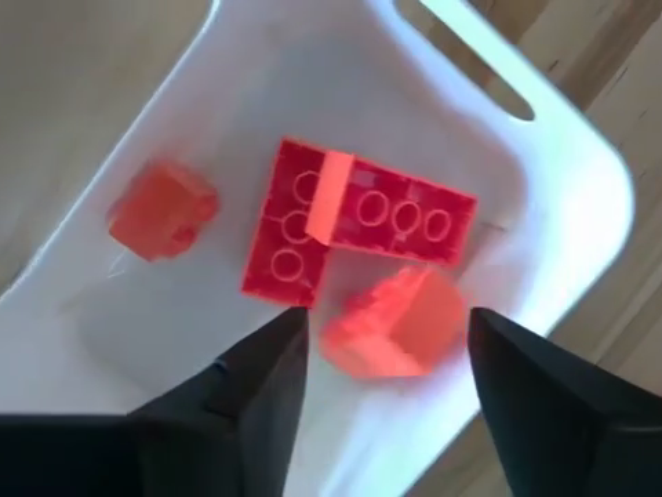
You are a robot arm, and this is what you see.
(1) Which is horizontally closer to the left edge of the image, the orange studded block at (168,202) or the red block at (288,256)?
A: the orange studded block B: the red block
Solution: A
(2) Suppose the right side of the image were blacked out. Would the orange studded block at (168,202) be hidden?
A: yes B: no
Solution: B
